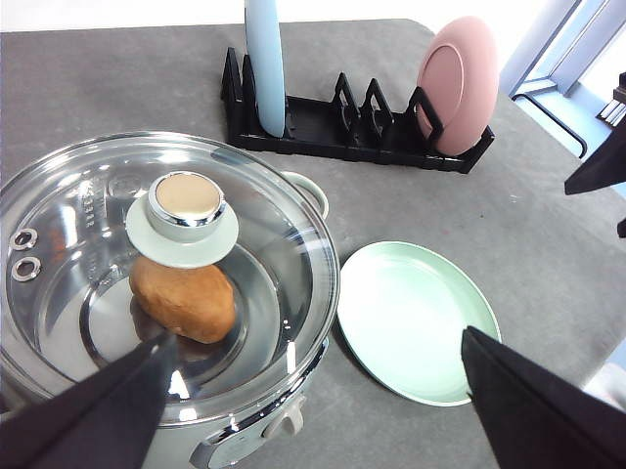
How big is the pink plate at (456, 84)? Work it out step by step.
Real size ≈ 19.1 cm
Edge pixels: (453, 21), (464, 152)
Size in the image = √((464 - 453)² + (152 - 21)²) = 131 px
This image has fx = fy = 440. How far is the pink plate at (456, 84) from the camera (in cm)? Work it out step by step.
Distance = focal length × real size / size in the image = 440 × 19.1 / 131 = 64.2 cm
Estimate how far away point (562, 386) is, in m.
0.092
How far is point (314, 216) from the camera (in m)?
0.393
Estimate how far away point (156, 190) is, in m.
0.278
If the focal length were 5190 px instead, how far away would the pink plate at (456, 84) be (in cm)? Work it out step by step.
Distance = focal length × real size / size in the image = 5190 × 19.1 / 131 = 756.7 cm
